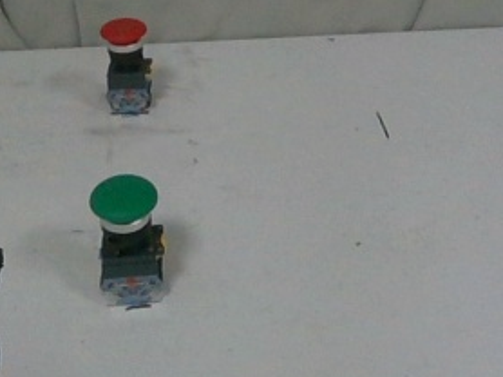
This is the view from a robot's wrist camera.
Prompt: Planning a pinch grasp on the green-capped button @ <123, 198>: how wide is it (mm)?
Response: Around 37 mm

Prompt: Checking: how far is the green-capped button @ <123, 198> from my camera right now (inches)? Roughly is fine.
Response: Around 16 in

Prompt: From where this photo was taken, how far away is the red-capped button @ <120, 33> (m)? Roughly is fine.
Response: Around 0.59 m

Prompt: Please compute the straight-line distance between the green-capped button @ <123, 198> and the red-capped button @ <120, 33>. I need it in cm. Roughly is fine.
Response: Around 21 cm

